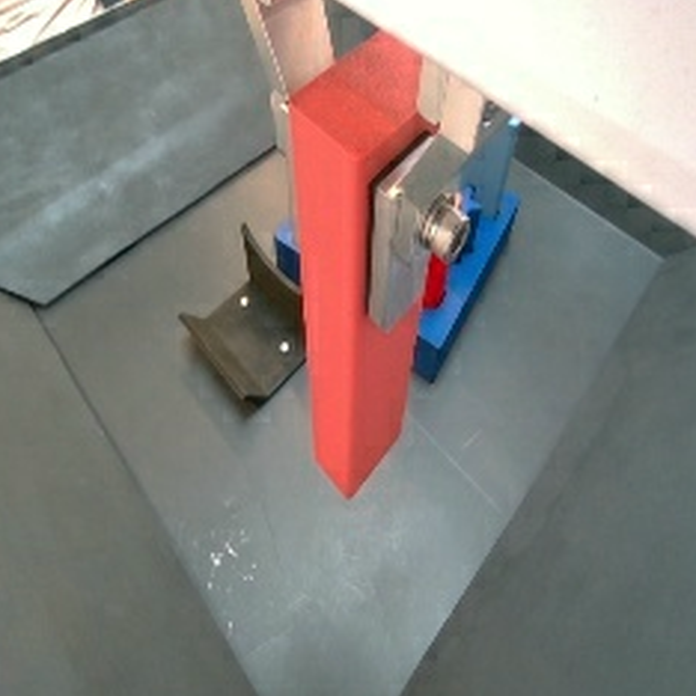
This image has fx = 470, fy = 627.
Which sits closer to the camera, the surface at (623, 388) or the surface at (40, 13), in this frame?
surface at (623, 388)
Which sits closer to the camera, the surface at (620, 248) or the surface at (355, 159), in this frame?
surface at (355, 159)
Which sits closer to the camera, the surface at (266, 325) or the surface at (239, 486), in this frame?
surface at (239, 486)
